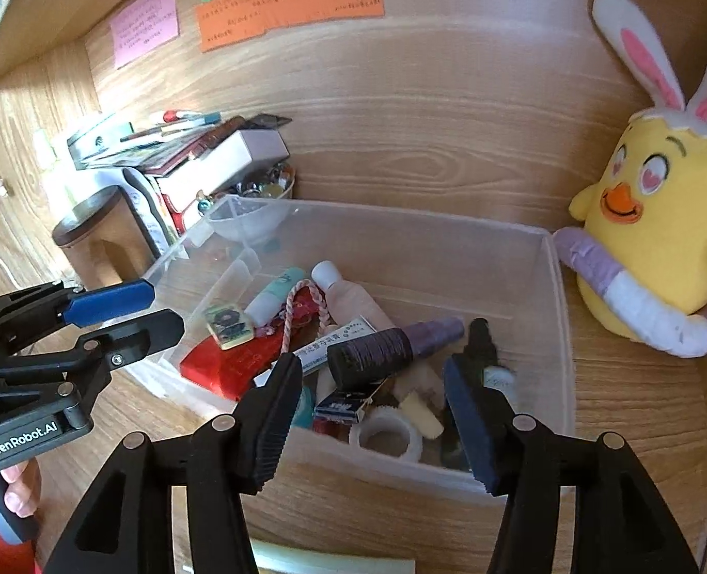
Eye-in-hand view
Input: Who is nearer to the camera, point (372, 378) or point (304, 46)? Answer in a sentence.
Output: In the depth comparison of point (372, 378) and point (304, 46), the closer one is point (372, 378).
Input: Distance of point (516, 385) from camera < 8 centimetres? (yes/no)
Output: No
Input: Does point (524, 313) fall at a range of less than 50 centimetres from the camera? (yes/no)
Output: Yes
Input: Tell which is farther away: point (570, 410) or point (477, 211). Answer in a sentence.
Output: Of point (570, 410) and point (477, 211), the one sitting further away is point (477, 211).
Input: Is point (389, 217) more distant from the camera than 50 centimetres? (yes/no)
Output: No
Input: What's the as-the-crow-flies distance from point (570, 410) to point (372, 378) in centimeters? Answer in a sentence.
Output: The distance of point (570, 410) from point (372, 378) is about 10.4 centimetres.
